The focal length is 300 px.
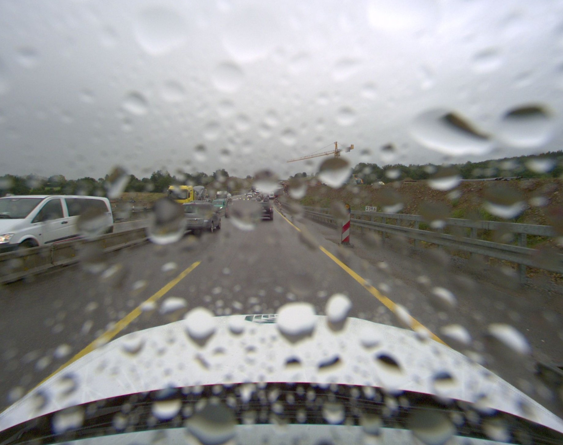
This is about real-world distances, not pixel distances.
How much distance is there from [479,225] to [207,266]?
6334mm

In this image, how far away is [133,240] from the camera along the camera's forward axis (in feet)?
36.2

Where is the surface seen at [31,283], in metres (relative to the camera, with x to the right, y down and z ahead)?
(-5.18, 1.24, 5.93)

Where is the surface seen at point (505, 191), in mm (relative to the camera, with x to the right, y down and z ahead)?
(12130, -1703, 16823)

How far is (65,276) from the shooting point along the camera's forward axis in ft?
24.2

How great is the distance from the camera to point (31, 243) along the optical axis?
24.1ft

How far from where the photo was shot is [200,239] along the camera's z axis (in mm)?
13935

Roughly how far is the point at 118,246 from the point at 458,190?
21.0 meters

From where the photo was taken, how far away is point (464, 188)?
20.4m

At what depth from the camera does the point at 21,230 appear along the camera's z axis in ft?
23.5

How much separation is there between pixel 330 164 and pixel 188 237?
7573mm

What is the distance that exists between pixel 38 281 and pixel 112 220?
18.3 feet

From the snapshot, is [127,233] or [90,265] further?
[127,233]

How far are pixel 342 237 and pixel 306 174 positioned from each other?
19.9 metres

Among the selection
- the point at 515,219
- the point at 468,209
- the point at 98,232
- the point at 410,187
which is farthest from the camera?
the point at 410,187

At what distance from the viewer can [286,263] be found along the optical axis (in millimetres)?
7523

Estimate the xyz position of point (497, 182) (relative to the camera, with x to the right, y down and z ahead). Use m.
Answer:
(12.66, -2.38, 18.15)

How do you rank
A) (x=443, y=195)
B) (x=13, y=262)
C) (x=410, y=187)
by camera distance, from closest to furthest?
(x=13, y=262) < (x=443, y=195) < (x=410, y=187)

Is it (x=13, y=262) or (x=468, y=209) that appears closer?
(x=13, y=262)

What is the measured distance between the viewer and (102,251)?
861 centimetres

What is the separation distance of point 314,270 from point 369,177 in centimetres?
374

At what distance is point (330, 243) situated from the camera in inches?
427

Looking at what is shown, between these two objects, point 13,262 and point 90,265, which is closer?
point 13,262
